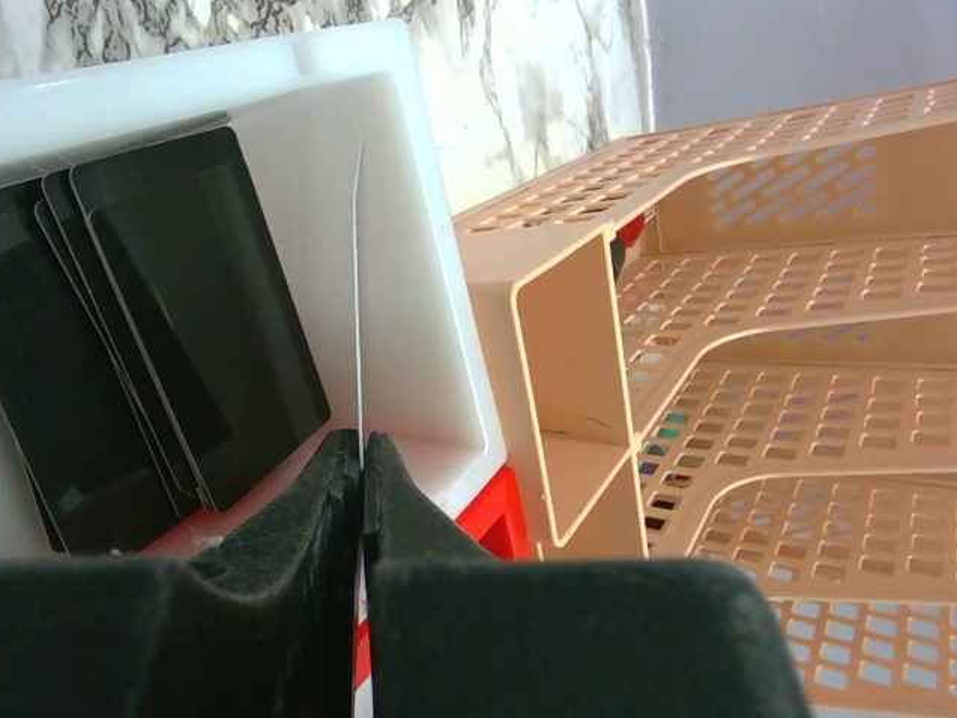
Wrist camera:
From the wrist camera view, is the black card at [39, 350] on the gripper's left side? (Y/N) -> Y
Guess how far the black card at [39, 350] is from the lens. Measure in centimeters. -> 14.7cm
